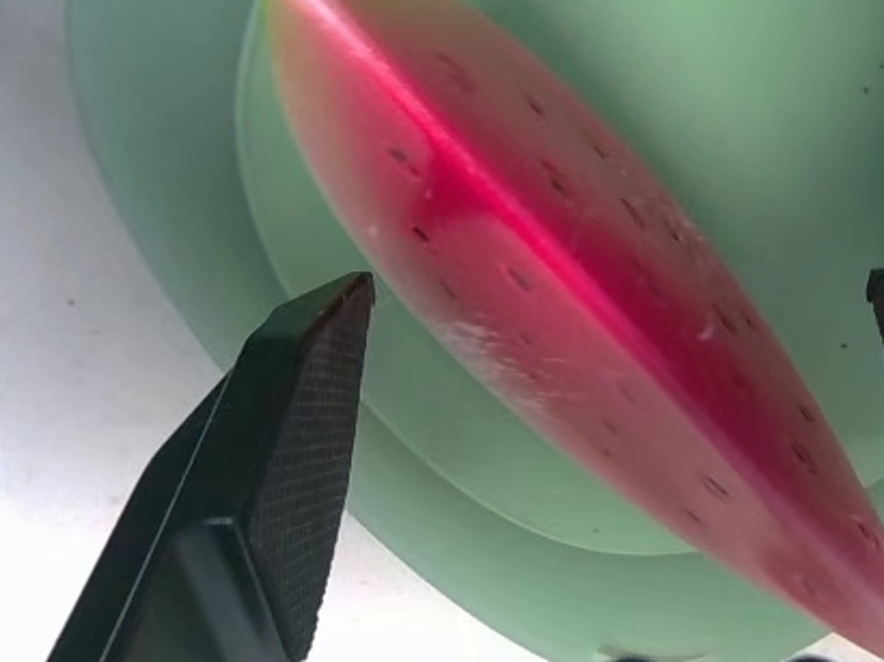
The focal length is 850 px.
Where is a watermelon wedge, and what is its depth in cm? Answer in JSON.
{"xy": [529, 238], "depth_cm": 9.9}
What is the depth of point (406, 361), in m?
0.166
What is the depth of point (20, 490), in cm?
15.9
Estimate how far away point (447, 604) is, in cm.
17.8
